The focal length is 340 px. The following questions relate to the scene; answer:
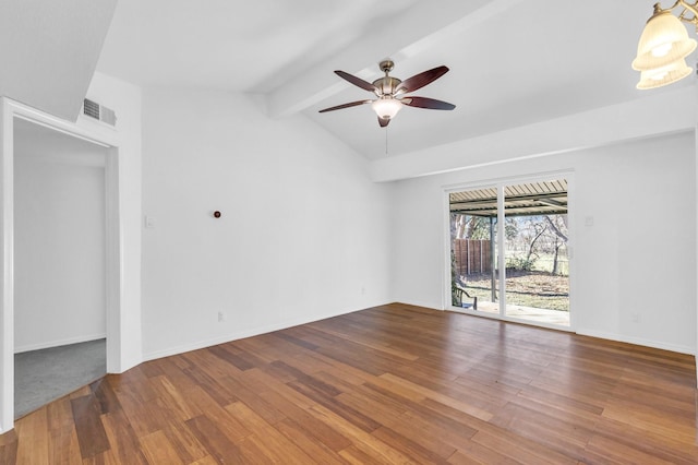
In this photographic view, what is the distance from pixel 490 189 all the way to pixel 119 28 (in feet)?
16.4

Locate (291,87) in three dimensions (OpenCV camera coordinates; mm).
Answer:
(-689, -1739, 4062)

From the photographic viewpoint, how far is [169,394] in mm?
2818

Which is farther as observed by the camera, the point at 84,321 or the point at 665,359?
the point at 84,321

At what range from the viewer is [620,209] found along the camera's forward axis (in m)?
4.06

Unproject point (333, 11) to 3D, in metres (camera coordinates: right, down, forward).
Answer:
(-0.13, -1.79, 2.73)

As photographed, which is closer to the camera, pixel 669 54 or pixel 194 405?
pixel 669 54

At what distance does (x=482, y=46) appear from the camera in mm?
3201

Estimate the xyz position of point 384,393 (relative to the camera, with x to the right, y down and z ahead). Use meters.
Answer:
(0.30, 1.34, 2.81)

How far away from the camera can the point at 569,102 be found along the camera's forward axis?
3744 mm

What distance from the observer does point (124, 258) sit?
11.0 feet

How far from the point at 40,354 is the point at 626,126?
22.8ft

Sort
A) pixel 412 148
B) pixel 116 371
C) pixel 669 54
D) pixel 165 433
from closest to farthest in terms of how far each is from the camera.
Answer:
pixel 669 54
pixel 165 433
pixel 116 371
pixel 412 148

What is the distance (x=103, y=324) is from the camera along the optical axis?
4453 mm

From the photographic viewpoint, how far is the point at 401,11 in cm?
280

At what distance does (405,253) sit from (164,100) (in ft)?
14.9

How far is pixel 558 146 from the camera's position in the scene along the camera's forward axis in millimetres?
4043

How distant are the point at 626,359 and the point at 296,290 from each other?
13.0 feet

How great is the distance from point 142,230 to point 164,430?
207cm

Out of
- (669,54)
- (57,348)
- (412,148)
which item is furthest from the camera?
(412,148)

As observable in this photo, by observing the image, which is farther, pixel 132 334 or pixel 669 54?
pixel 132 334

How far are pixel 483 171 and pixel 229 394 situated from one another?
4.61 metres

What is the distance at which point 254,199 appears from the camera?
4496 millimetres
